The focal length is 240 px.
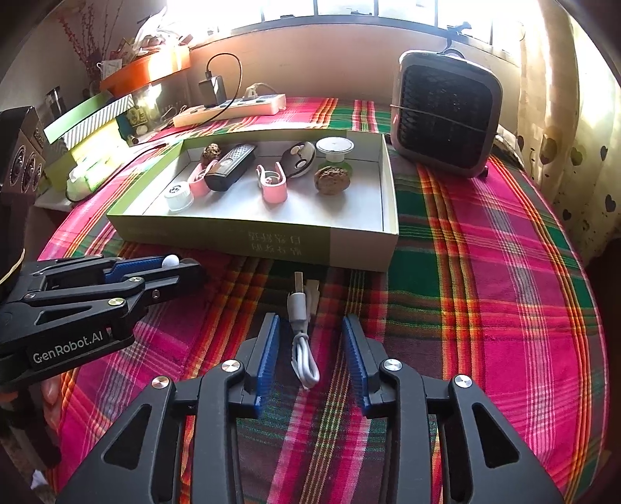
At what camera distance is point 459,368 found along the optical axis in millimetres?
105

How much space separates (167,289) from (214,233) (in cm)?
5.2

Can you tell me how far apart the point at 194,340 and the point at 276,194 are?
129 mm

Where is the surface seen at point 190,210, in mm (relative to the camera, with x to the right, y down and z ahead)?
(-112, -47, 203)

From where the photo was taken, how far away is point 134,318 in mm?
79

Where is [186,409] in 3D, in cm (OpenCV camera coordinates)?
(-4.1, 5.0, 6.1)

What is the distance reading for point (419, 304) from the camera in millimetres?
134

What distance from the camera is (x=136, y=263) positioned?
12.5 centimetres

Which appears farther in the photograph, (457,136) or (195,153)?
(195,153)

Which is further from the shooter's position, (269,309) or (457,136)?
(457,136)

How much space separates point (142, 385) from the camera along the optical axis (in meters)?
0.107

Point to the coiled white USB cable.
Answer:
(305, 357)

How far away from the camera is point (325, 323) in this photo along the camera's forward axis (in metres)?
0.132

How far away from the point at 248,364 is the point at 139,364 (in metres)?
0.101

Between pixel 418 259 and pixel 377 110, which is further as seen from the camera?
pixel 377 110

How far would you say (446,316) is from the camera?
126mm

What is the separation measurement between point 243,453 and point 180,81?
786mm

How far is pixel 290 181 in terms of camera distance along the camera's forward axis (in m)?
0.218
